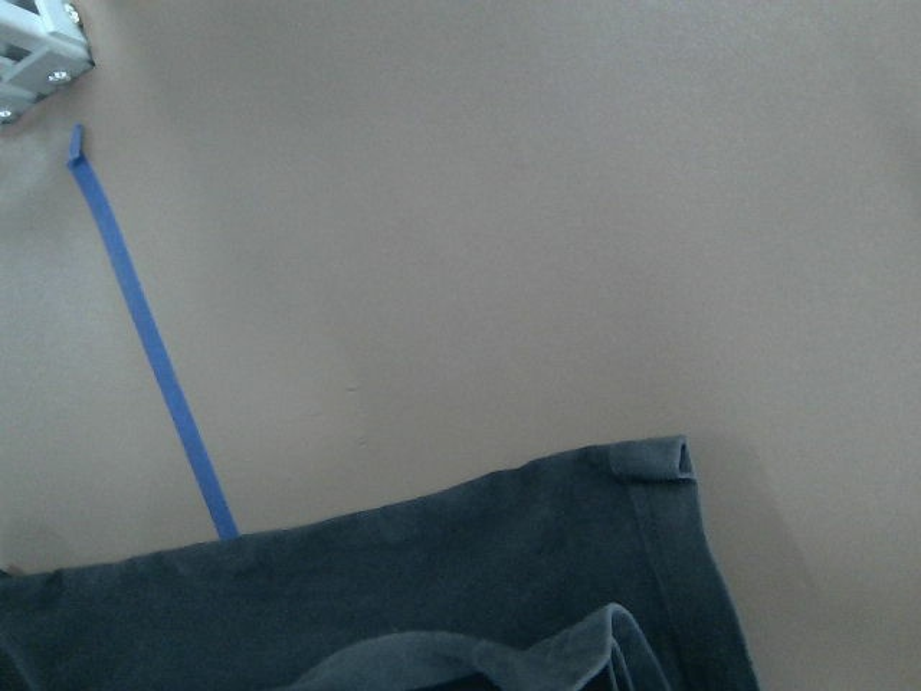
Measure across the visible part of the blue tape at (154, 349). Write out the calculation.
Actual span ≈ 17.8 cm
Opposite edges: (72, 139), (225, 538)
Span in pixels = sqrt((225 - 72)^2 + (538 - 139)^2) = 427 px
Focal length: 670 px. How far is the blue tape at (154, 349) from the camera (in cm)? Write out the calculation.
Depth = focal length * actual span / span in pixels = 670 * 17.8 / 427 = 27.9 cm
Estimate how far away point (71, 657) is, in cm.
29.4
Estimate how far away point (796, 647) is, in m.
0.219
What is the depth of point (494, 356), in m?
0.240
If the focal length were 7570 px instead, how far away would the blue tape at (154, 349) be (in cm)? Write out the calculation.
Depth = focal length * actual span / span in pixels = 7570 * 17.8 / 427 = 315.6 cm
